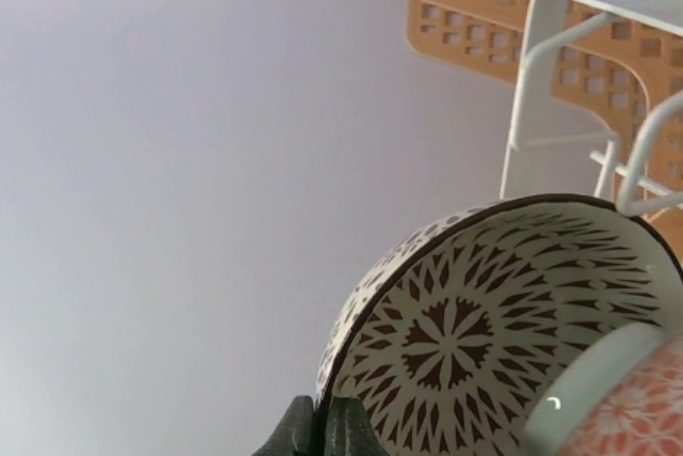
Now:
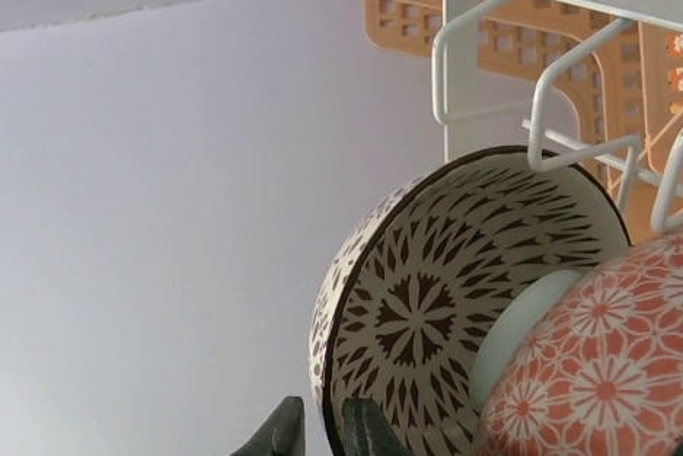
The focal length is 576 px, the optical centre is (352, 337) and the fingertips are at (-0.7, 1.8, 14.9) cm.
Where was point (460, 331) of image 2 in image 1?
[495, 361]
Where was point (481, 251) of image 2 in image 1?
[529, 284]
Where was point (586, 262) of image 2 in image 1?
[643, 318]
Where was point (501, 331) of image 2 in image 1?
[569, 385]
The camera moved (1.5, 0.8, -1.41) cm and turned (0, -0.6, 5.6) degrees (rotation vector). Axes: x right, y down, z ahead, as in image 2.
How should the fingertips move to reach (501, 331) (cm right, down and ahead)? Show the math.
In image 1: (569, 385)
Lens distortion: small
Without the rotation = (569, 385) rotated by (0, 0.6, -5.6) degrees = (580, 363)
Disparity in x = 580 - 501 = 79 px
Pixels from centre = 580 - 352 = 228 px
Depth = (focal length * move right - pixels from centre * move ahead) / disparity = (576 * 1.5 - 228 * (-1.41)) / 79 = (864 - (-321.48)) / 79 = 1185.48 / 79 = 15.0 cm
Right of the camera = (x - centre x) * depth / focal length = (501 - 352) * 15.0 / 576 = 3.9 cm
Down from the camera = (y - centre y) * depth / focal length = (331 - 337) * 15.0 / 576 = -0.2 cm
From the fingertips = (right, down, depth) - fingertips = (3.9, -0.2, 15.0) - (-0.7, 1.8, 14.9) = (4.6, -2.0, 0.1) cm
Between the fingers? maybe
